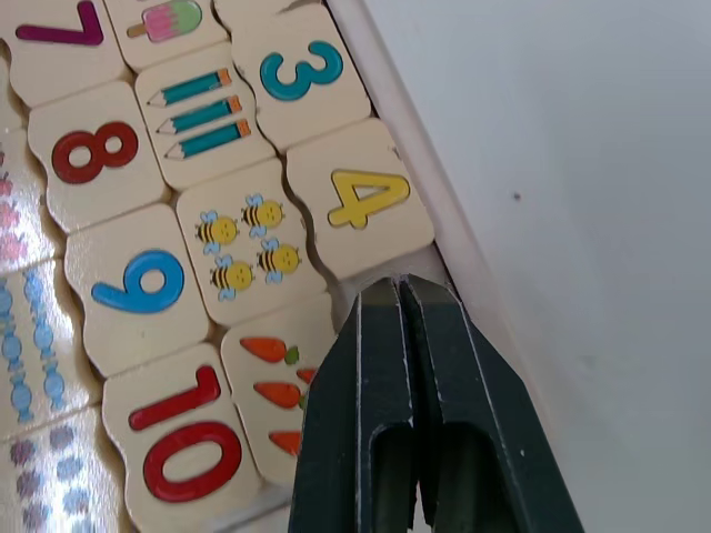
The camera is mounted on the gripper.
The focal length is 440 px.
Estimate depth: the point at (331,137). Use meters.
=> It's 0.107m away.
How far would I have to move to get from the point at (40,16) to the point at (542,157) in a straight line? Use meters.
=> 0.136m
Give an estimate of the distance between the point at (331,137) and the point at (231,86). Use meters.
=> approx 0.029m
